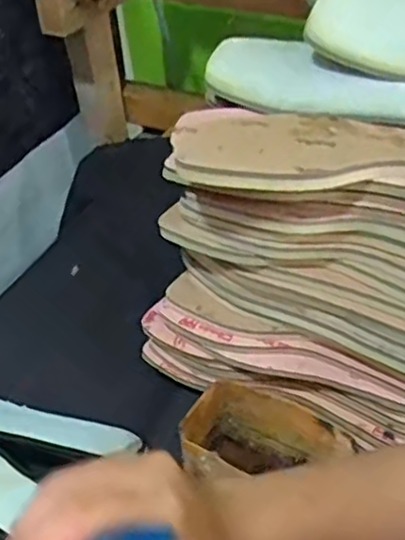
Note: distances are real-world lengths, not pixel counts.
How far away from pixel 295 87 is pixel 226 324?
0.19 meters

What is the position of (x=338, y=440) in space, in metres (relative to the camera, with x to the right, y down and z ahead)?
(0.101, 0.128, 0.462)

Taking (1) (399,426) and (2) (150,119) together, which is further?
(2) (150,119)

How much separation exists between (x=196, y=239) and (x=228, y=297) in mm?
60

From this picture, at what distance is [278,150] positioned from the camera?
16.61 inches

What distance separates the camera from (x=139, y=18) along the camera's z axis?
1.09 meters

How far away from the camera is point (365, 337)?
0.45m

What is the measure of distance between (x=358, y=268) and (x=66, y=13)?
53.6cm

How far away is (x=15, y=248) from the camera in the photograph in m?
0.97

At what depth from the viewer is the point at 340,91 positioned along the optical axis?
0.50m

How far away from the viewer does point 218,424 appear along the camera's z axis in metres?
0.52

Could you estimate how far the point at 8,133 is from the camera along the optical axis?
37.11 inches

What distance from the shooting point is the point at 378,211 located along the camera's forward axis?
42.7cm

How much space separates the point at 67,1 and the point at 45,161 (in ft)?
0.85

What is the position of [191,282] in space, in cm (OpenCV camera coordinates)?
(-0.9, 1.3, 54.2)

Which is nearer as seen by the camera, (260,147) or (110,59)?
(260,147)

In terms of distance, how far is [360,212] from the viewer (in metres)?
0.43

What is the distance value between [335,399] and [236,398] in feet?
0.26

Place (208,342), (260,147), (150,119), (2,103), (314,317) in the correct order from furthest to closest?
(150,119) → (2,103) → (208,342) → (314,317) → (260,147)

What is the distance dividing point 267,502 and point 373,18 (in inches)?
15.29

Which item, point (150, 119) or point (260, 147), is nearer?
point (260, 147)

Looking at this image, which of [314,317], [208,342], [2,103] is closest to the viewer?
[314,317]

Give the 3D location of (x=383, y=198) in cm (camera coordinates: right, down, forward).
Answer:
(11.5, -4.2, 42.2)
